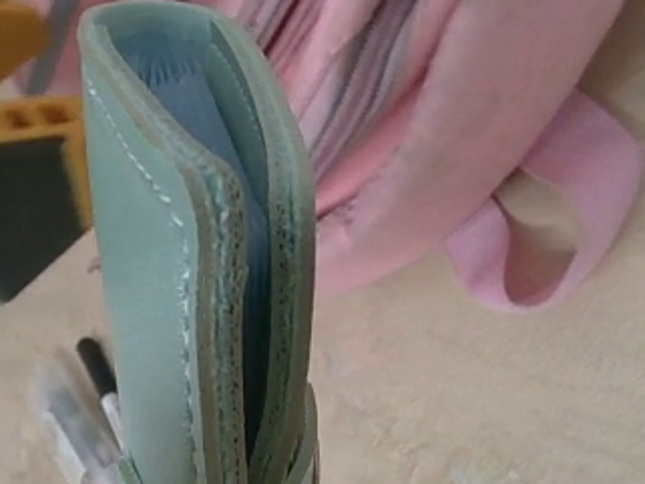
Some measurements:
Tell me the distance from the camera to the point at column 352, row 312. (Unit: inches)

11.5 inches

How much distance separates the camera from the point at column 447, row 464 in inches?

10.2 inches

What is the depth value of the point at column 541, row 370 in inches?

9.3 inches

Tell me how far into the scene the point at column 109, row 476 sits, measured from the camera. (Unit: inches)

16.3 inches

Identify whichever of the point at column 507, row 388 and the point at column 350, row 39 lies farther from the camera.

the point at column 507, row 388

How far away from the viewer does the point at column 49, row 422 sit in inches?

17.8 inches

